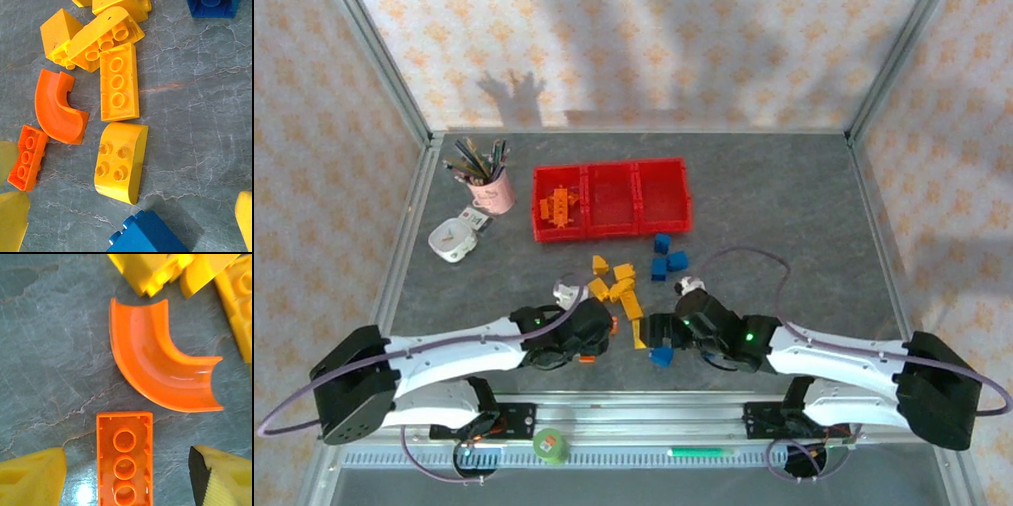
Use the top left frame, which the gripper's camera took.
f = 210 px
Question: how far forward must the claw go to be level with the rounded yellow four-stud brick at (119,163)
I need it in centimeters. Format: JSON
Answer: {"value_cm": 5.6}

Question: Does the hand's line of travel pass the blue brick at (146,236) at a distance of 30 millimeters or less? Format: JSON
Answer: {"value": false}

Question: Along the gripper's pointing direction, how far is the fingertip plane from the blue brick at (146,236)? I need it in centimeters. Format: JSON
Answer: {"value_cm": 1.4}

